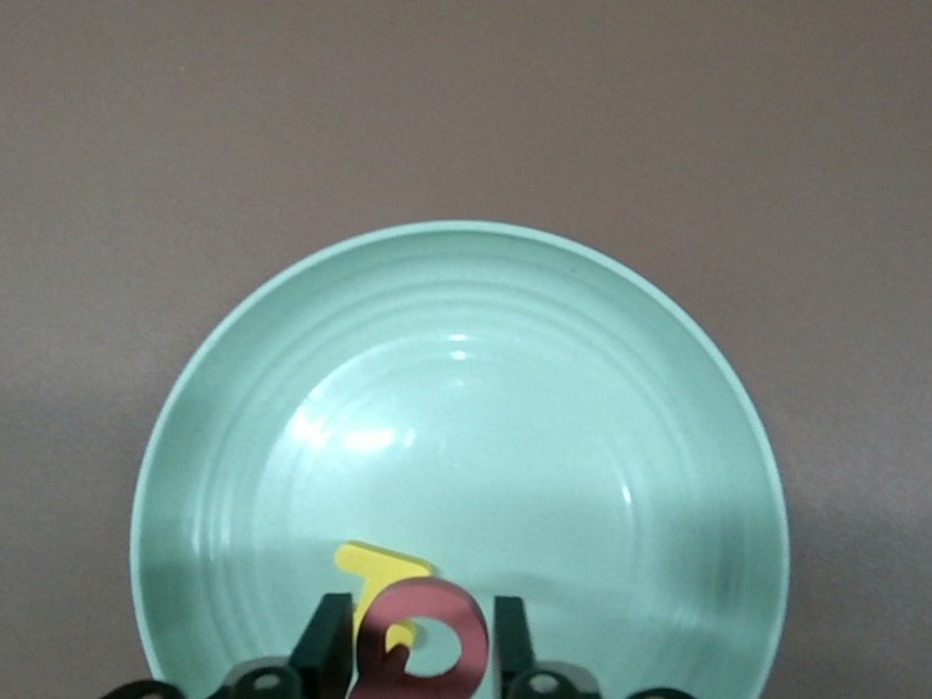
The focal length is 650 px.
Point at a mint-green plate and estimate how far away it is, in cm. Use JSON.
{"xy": [474, 399], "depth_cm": 21.7}
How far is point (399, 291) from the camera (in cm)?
21.4
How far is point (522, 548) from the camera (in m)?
0.213
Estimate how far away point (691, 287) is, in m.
0.225
